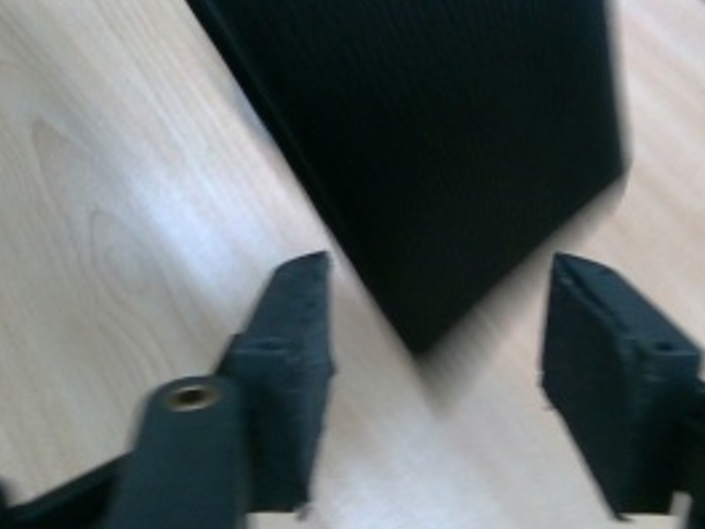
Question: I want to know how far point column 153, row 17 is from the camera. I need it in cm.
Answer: 31.7 cm

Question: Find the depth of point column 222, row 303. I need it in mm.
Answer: 243 mm

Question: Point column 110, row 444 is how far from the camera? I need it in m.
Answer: 0.209 m

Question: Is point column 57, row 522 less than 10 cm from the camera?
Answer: yes

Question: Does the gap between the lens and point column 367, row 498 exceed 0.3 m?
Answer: no

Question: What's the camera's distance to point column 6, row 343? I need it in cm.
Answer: 22.1 cm

